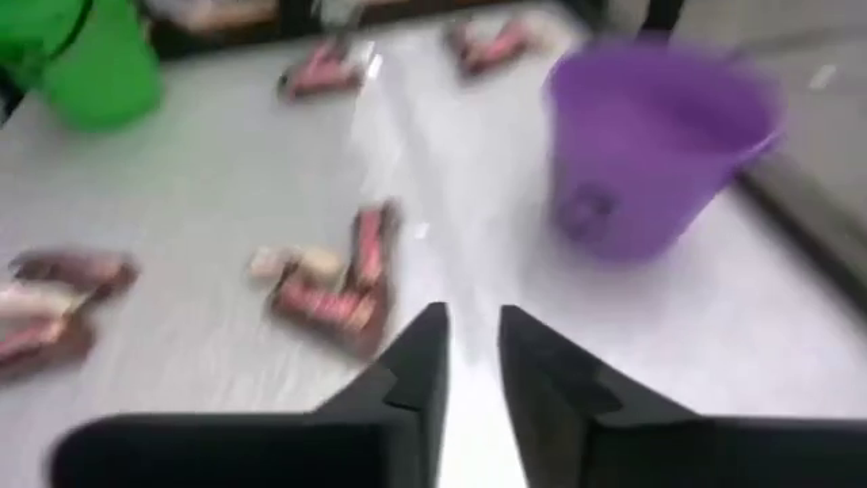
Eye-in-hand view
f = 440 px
State the lateral offset of the purple bucket at <667, 114> with respect to the gripper tips. No need to be exact. Spell it out. -> Right: eighteen centimetres.
Left or right: where is the dark brown candy bar at <100, 271> relative to the jaws? -> Left.
how far do I still have to push forward to be even with the purple bucket at <667, 114>
No need to be exact. Spell it out. -> Twenty-eight centimetres.
Determine if the end effector, advanced 50 centimetres along its pointing direction, would still be short of the dark brown candy bar at <100, 271>. True or false? -> False.
